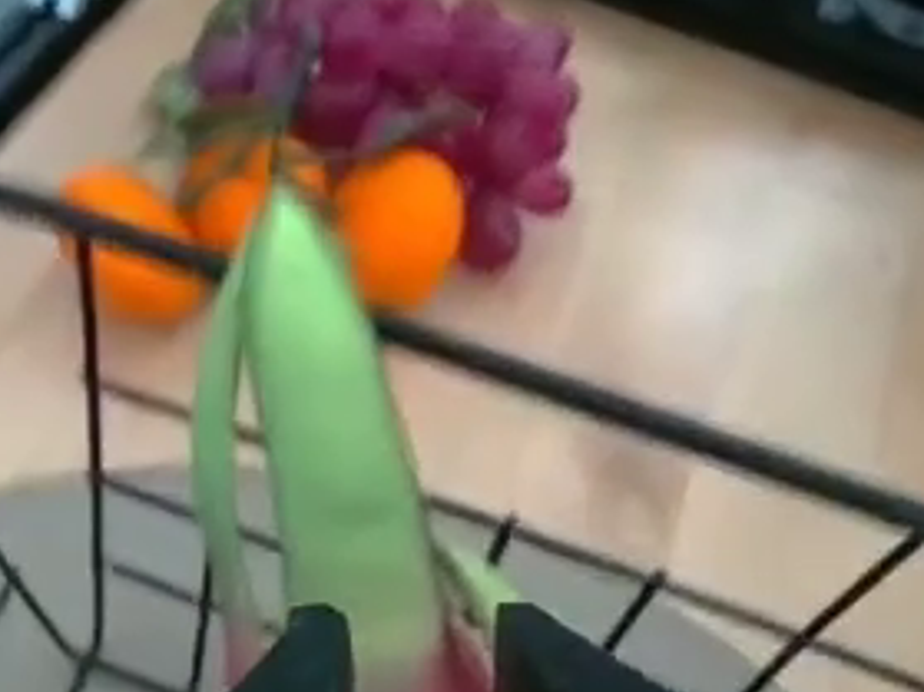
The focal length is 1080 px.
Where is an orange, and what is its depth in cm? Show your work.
Position in the image: (402, 197)
Edge pixels: (383, 155), (430, 297)
Span in pixels = √((430 - 383)² + (297 - 155)²) = 150 px
True span ≈ 4.1 cm
Distance from the camera = focal length × true span / span in pixels = 1080 × 4.1 / 150 = 29.5 cm
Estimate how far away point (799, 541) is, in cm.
29.0
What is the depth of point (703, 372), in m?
0.319
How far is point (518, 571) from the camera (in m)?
0.277
